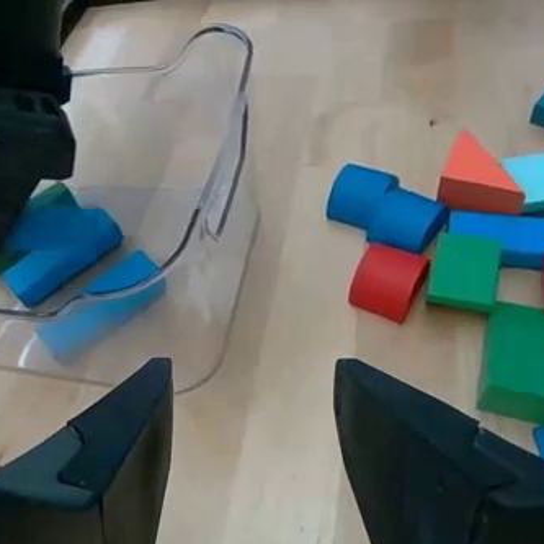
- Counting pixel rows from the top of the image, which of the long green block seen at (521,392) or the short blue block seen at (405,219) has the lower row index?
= the short blue block
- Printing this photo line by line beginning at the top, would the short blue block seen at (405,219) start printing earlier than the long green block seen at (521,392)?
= yes
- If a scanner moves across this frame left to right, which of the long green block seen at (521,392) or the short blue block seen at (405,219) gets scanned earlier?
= the short blue block
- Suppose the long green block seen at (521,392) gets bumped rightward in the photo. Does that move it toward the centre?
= no
